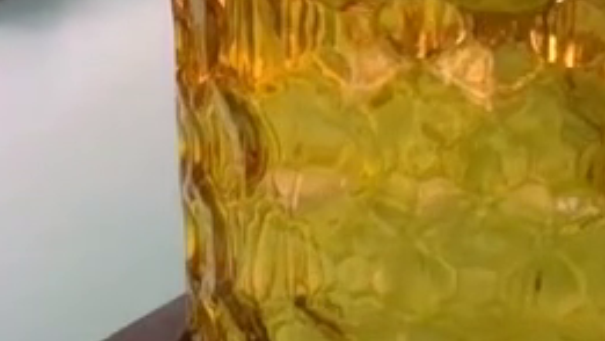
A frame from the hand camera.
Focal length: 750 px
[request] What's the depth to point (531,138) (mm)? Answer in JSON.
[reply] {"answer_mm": 60}
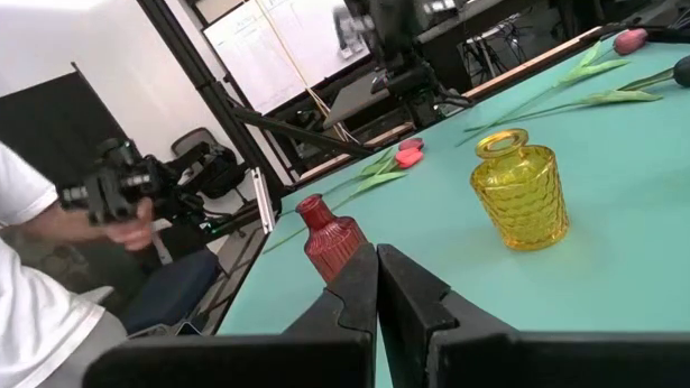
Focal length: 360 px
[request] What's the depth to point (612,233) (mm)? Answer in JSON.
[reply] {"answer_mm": 296}
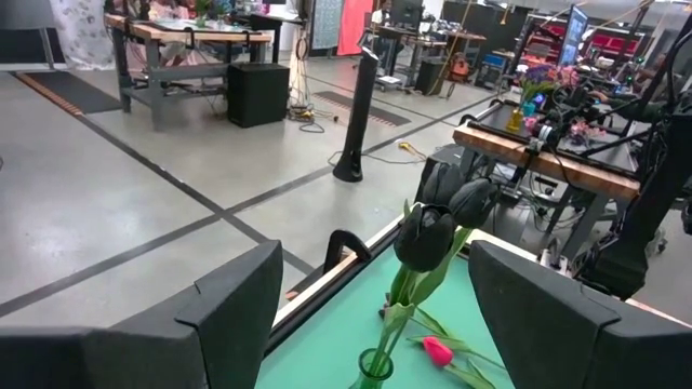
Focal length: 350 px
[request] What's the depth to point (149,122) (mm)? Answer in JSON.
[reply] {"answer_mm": 3330}
